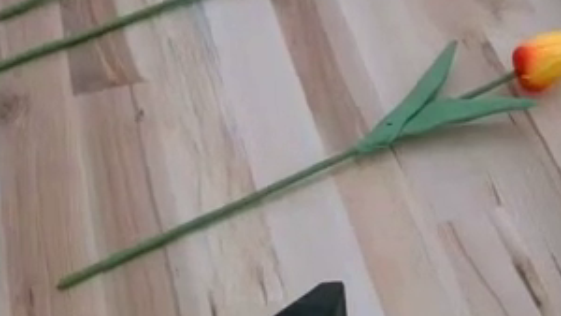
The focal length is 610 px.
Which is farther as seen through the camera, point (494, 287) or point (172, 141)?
point (172, 141)

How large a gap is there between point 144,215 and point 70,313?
61mm

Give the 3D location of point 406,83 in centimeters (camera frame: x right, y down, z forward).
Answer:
(8.1, -4.8, 38.4)

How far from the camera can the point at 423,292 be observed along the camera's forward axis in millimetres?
309

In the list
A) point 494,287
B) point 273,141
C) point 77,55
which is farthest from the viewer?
point 77,55

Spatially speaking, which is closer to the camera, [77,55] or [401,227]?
[401,227]

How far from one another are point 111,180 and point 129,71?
0.255 ft

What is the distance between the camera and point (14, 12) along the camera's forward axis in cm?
43.7

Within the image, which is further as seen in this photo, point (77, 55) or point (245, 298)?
point (77, 55)

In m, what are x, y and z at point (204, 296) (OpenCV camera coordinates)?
(-0.037, 0.071, 0.320)

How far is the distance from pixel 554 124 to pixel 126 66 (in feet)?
0.88

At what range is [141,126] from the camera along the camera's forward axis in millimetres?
382

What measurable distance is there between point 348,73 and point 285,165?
78mm

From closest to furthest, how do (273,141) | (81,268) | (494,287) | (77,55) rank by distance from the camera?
(494,287)
(81,268)
(273,141)
(77,55)

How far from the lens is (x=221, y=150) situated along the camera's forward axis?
36.8 centimetres

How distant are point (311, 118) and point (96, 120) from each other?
0.12 metres

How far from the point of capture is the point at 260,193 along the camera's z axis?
1.141 ft

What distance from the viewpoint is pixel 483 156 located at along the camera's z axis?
350 mm

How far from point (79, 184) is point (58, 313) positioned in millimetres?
74

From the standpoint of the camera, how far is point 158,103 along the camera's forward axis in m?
0.39

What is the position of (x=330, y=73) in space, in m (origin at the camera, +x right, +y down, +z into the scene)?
(0.033, -0.053, 0.393)

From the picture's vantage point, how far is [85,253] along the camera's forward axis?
0.34 meters

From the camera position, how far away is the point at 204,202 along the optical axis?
0.35 metres
